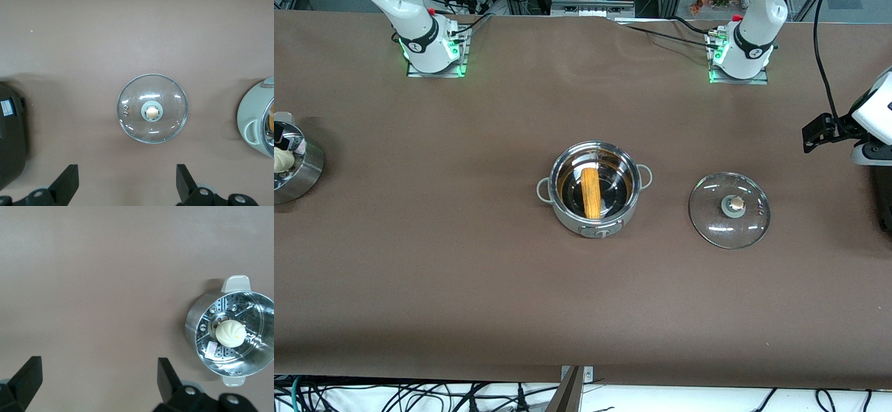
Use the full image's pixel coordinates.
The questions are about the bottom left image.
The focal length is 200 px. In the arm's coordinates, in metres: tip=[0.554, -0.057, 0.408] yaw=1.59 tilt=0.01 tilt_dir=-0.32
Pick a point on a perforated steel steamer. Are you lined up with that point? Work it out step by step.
Perforated steel steamer: pixel (194, 335)
Where the gripper would land: (110, 292)
Offset right in the image ≈ 0.227 m
Offset up in the image ≈ -0.108 m
Image right, in the arm's axes = (cos(yaw), sin(yaw)) = (cos(1.59), sin(1.59)) = (-0.019, 1.000)
Image up, in the arm's axes = (-sin(yaw), cos(yaw)) = (-1.000, -0.019)
Move = offset right × image right + offset up × image up = 0.227 × (-0.019, 1.000) + (-0.108) × (-1.000, -0.019) = (0.104, 0.229) m
Goal = tip + move = (0.554, -0.057) + (0.104, 0.229) = (0.658, 0.172) m
Distance to move = √(0.104² + 0.229²) = 0.252 m
Lined up (within 0.02 m)? 0.252 ≥ 0.02, so no
